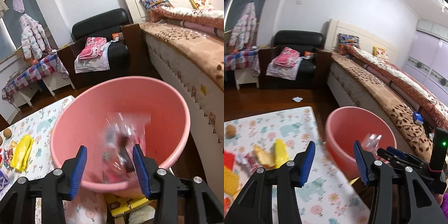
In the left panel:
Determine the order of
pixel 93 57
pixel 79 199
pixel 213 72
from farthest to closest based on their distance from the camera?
pixel 93 57 → pixel 213 72 → pixel 79 199

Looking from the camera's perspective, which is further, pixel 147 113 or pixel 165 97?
pixel 147 113

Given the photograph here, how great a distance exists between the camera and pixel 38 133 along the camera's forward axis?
28.2 cm

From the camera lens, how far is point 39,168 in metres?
0.198

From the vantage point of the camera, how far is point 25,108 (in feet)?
5.847

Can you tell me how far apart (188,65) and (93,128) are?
44.3 centimetres

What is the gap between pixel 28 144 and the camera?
0.247 meters

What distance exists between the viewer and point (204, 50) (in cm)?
31.9

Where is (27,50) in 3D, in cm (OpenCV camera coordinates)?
(-112.8, -84.8, 127.7)

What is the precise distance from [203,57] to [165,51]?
41.1 centimetres

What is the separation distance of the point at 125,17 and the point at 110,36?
36.6 cm

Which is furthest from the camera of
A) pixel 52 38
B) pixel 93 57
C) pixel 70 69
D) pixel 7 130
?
pixel 52 38

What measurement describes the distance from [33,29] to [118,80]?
1838 mm

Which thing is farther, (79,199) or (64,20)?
(64,20)

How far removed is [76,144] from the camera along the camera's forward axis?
243 millimetres

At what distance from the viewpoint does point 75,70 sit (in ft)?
4.170

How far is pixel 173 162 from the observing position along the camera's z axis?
110 millimetres

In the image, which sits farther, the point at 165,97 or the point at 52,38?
the point at 52,38

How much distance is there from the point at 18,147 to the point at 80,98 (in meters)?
0.187

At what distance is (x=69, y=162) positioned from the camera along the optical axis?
9.1 centimetres

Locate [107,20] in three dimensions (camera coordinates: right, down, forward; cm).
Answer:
(-5.7, -120.9, 134.8)

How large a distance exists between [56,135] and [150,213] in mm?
469

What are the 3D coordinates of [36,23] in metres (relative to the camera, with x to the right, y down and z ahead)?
(-1.071, -1.291, 1.243)
